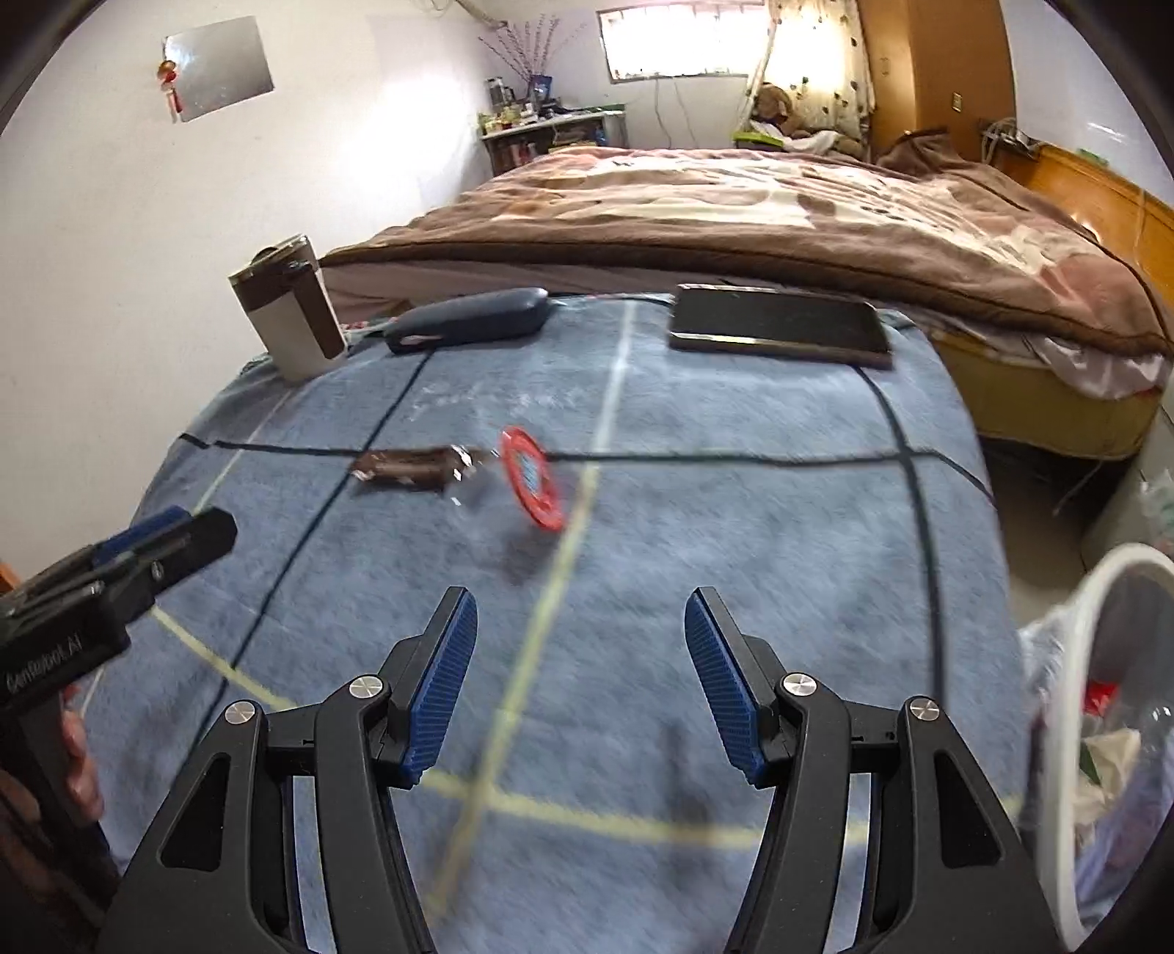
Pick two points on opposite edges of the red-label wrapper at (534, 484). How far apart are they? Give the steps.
True size ≈ 4.8 cm
Edges: (510, 426), (553, 531)
Size in the image = sqrt((553 - 510)^2 + (531 - 426)^2) = 113 px
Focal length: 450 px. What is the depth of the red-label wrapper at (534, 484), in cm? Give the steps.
Depth = focal length * true size / size in the image = 450 * 4.8 / 113 = 19.1 cm
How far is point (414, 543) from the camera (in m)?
0.208
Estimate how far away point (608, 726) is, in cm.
13.6
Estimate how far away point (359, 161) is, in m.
1.254
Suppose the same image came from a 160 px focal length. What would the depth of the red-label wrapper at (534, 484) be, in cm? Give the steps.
Depth = focal length * true size / size in the image = 160 * 4.8 / 113 = 6.8 cm
